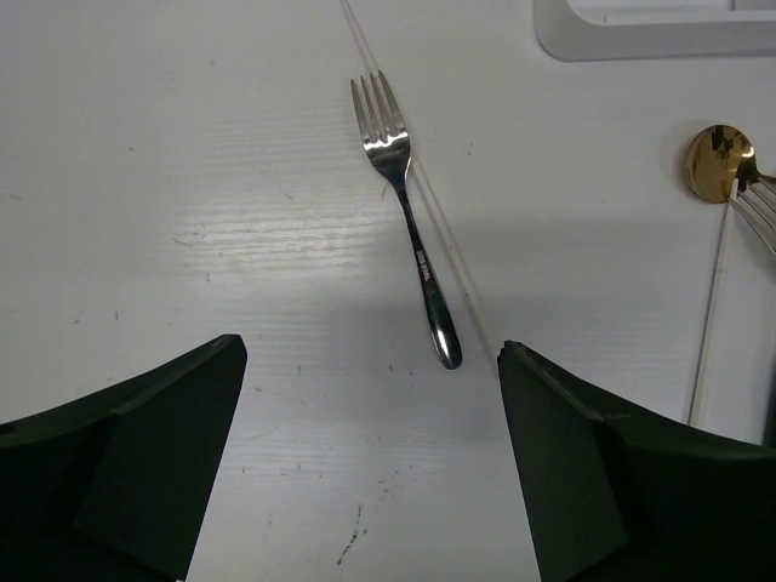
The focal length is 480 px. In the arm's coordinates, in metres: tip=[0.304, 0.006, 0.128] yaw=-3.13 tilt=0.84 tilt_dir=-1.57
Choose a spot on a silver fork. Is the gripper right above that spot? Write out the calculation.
Silver fork: pixel (383, 132)
Where the gripper would land: (376, 315)
Gap right in the picture ~ 0.003 m
Gap up in the picture ~ 0.100 m
Picture right, in the arm's axes = (cos(yaw), sin(yaw)) = (cos(-3.13), sin(-3.13)) = (-1.000, -0.012)
Picture up, in the arm's axes = (-sin(yaw), cos(yaw)) = (0.012, -1.000)
Move = gap right * picture right + gap up * picture up = 0.003 * (-1.000, -0.012) + 0.100 * (0.012, -1.000) = (-0.002, -0.100) m
Target = tip + move = (0.304, 0.006) + (-0.002, -0.100) = (0.302, -0.094) m
Distance to move = sqrt((-0.002)**2 + (-0.100)**2) = 0.100 m
Lined up (within 0.02 m)? 0.100 >= 0.02, so no
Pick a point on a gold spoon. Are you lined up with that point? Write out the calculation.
Gold spoon: pixel (720, 154)
Where the gripper would land: (376, 315)
Gap right in the picture ~ 0.187 m
Gap up in the picture ~ 0.090 m
Picture right, in the arm's axes = (cos(yaw), sin(yaw)) = (cos(-3.13), sin(-3.13)) = (-1.000, -0.012)
Picture up, in the arm's axes = (-sin(yaw), cos(yaw)) = (0.012, -1.000)
Move = gap right * picture right + gap up * picture up = 0.187 * (-1.000, -0.012) + 0.090 * (0.012, -1.000) = (-0.186, -0.092) m
Target = tip + move = (0.304, 0.006) + (-0.186, -0.092) = (0.118, -0.086) m
Distance to move = sqrt((-0.186)**2 + (-0.092)**2) = 0.208 m
Lined up (within 0.02 m)? 0.208 >= 0.02, so no
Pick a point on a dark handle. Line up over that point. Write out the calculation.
Dark handle: pixel (440, 320)
Where the gripper would land: (376, 315)
Gap right in the picture ~ 0.036 m
Gap up in the picture ~ -0.002 m
Picture right, in the arm's axes = (cos(yaw), sin(yaw)) = (cos(-3.13), sin(-3.13)) = (-1.000, -0.012)
Picture up, in the arm's axes = (-sin(yaw), cos(yaw)) = (0.012, -1.000)
Move = gap right * picture right + gap up * picture up = 0.036 * (-1.000, -0.012) + (-0.002) * (0.012, -1.000) = (-0.036, 0.002) m
Target = tip + move = (0.304, 0.006) + (-0.036, 0.002) = (0.268, 0.008) m
Distance to move = sqrt((-0.036)**2 + 0.002**2) = 0.036 m
Lined up already (within 0.02 m)? 0.036 >= 0.02, so no
